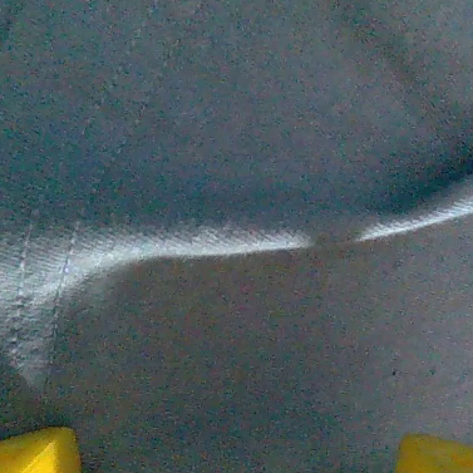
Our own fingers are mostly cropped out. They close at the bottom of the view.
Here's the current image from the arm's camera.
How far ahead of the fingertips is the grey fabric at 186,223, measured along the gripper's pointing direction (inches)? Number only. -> 0.7
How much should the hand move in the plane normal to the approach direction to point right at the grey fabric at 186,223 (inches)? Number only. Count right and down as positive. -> [-0.4, -1.6]
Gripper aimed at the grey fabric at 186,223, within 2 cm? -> no
